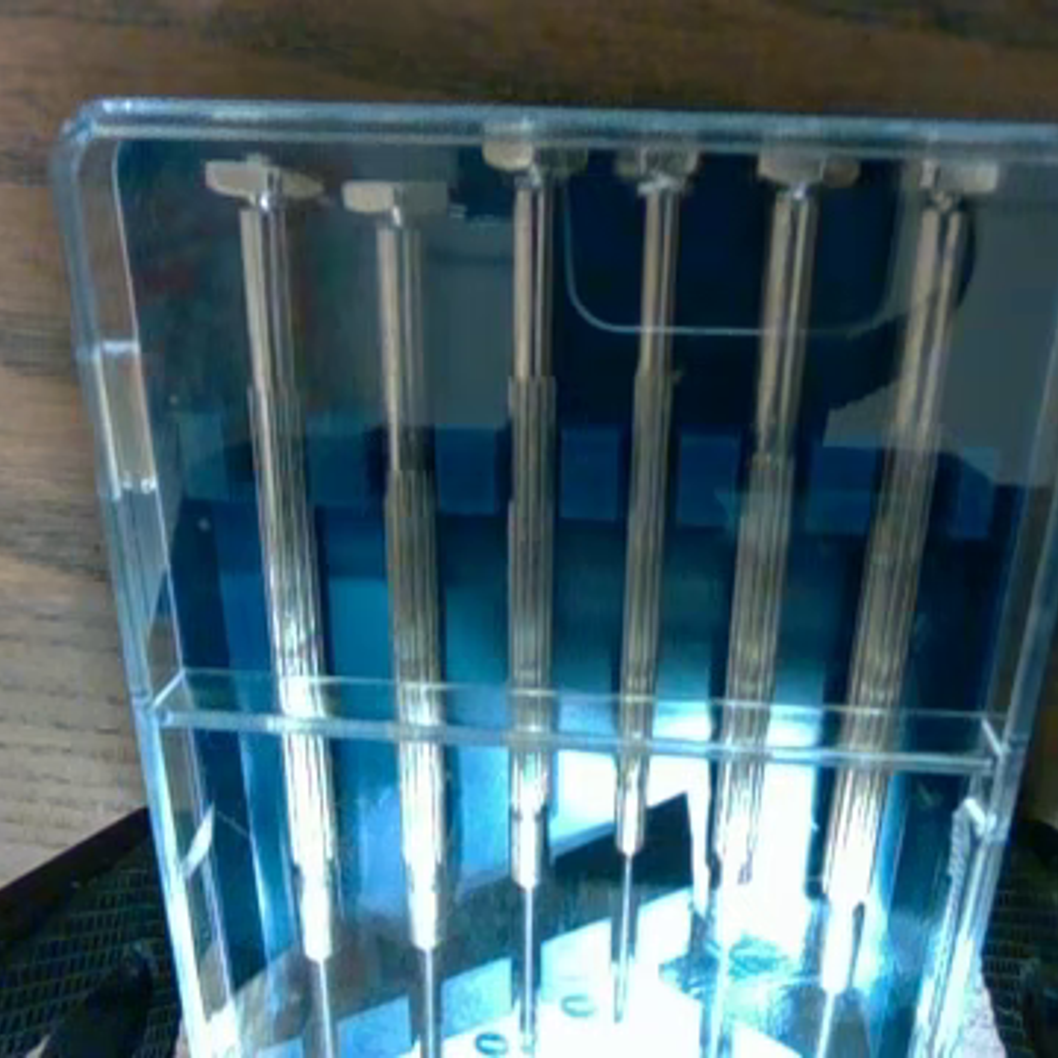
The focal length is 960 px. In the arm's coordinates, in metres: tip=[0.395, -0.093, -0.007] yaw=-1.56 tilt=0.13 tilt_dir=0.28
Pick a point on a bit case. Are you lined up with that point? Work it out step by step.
Bit case: pixel (592, 395)
Going straight down, the gripper lands at: (585, 867)
Error right in the picture: about 0.001 m
Error up in the picture: about 0.049 m
Picture right, in the arm's axes = (cos(yaw), sin(yaw)) = (cos(-1.56), sin(-1.56)) = (0.011, -1.000)
Picture up, in the arm's axes = (-sin(yaw), cos(yaw)) = (1.000, 0.011)
Move = error right * picture right + error up * picture up = 0.001 * (0.011, -1.000) + 0.049 * (1.000, 0.011) = (0.049, 0.000) m
Target = tip + move = (0.395, -0.093) + (0.049, 0.000) = (0.444, -0.093) m
Length of the move = sqrt(0.049^2 + 0.000^2) = 0.049 m
Lined up (within 0.02 m)? 0.049 >= 0.02, so no
